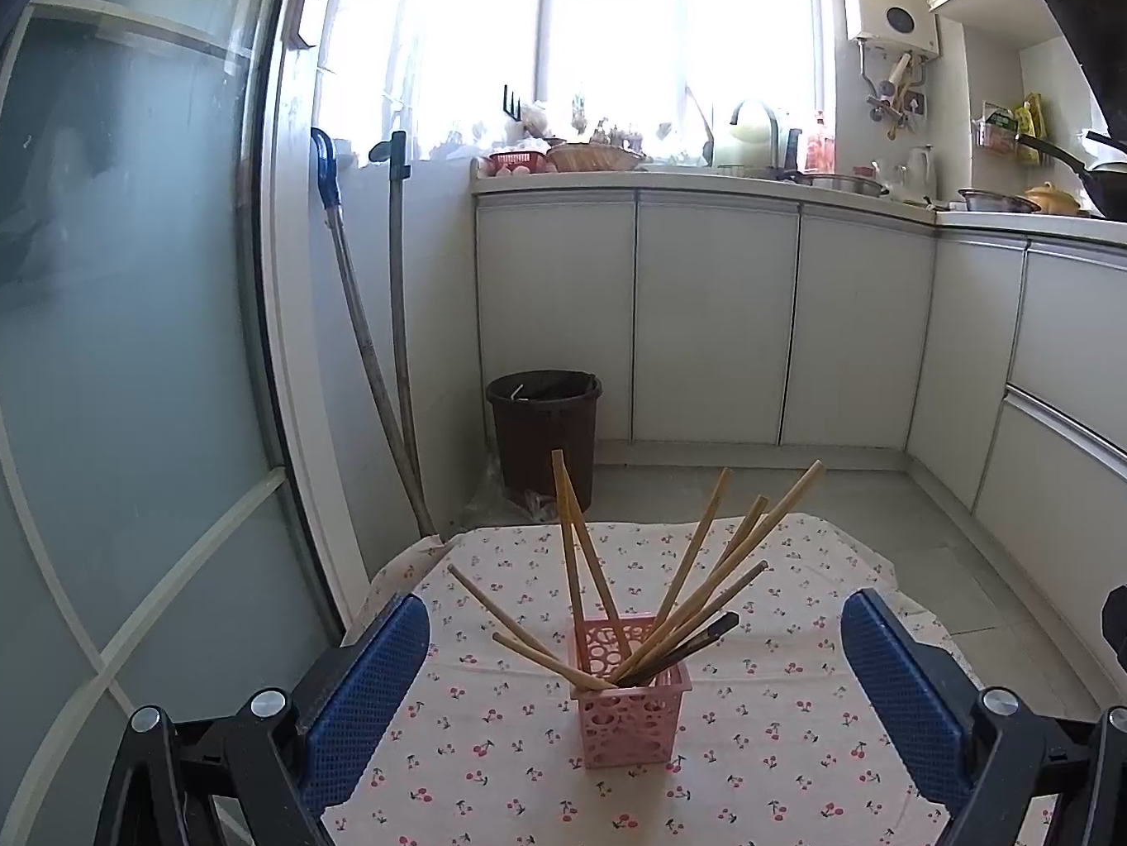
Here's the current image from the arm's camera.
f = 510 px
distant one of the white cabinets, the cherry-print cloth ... The white cabinets
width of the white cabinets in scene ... 39 cm
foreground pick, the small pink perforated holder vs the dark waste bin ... The small pink perforated holder
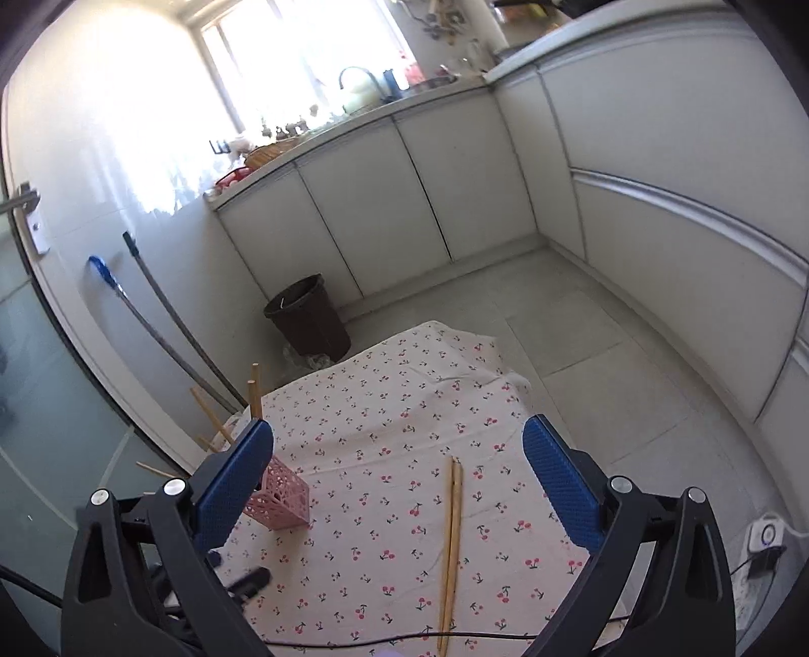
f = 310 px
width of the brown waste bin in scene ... 22 cm
